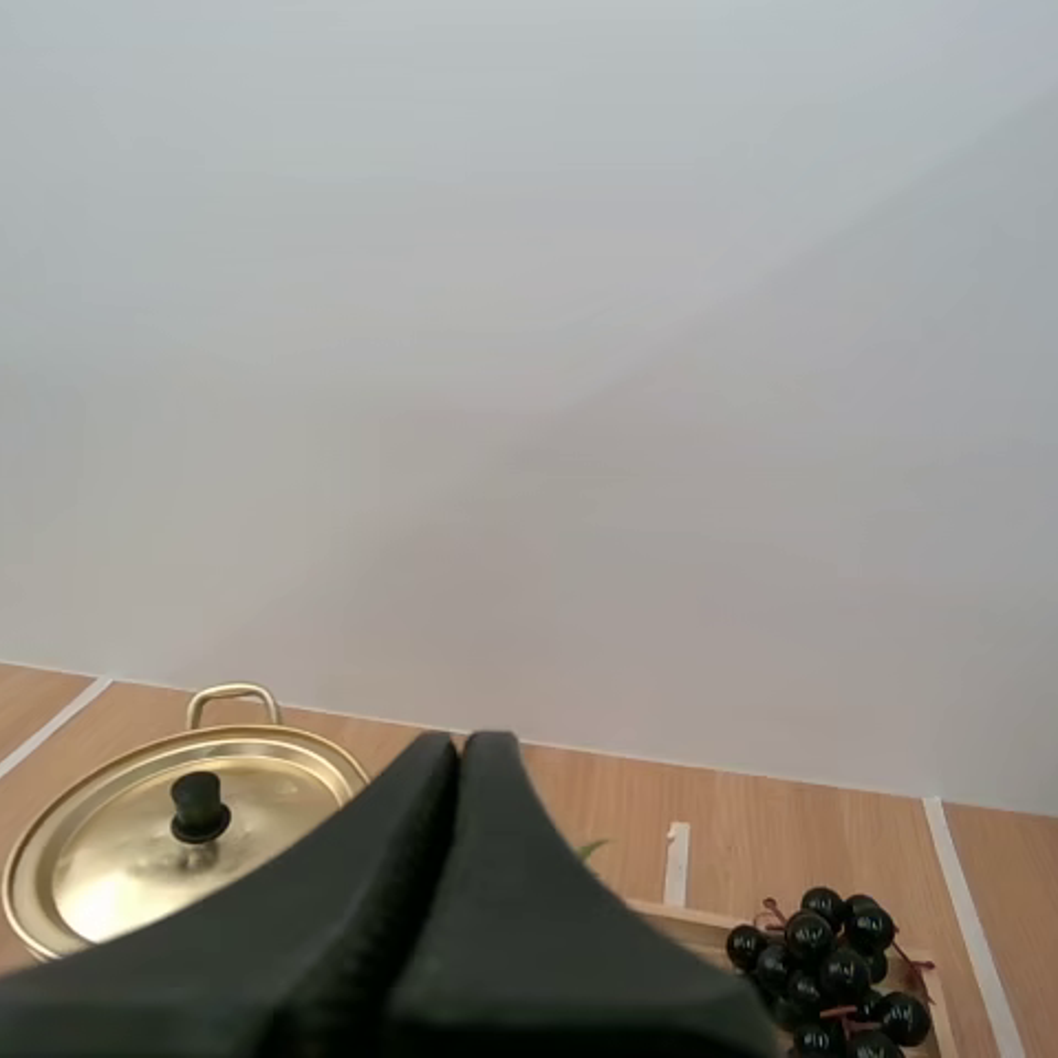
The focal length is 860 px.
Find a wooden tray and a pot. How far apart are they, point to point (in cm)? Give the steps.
Wooden tray: at (699, 931), depth: about 44.0 cm
Pot: at (186, 814), depth: about 40.4 cm
Offset in the image plane: about 26.0 cm
Depth offset = 44.0 - 40.4 = 3.6 cm
Distance = sqrt(offset in the image plane^2 + depth offset^2) = sqrt(26.0^2 + 3.6^2) = 26.2 cm
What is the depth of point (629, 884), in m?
0.491
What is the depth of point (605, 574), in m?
0.546
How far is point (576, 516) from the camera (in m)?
0.533
